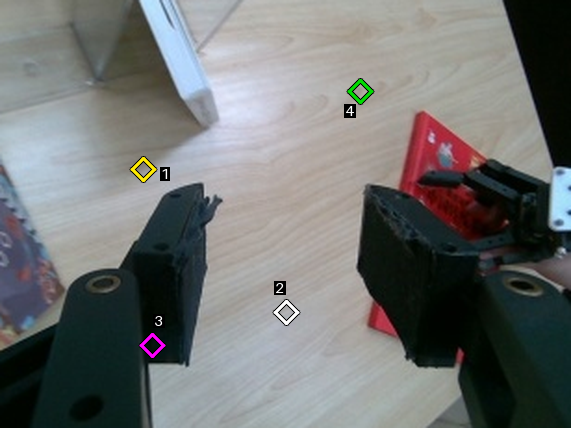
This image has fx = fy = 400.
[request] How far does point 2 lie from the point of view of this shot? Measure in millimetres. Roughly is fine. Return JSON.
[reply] {"value_mm": 351}
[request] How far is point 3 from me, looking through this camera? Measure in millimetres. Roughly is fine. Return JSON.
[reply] {"value_mm": 80}
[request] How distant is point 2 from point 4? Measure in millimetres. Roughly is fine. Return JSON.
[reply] {"value_mm": 241}
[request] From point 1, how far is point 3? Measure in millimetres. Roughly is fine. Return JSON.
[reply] {"value_mm": 238}
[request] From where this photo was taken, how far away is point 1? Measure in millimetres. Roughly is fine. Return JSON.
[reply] {"value_mm": 295}
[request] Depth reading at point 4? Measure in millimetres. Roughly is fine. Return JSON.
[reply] {"value_mm": 431}
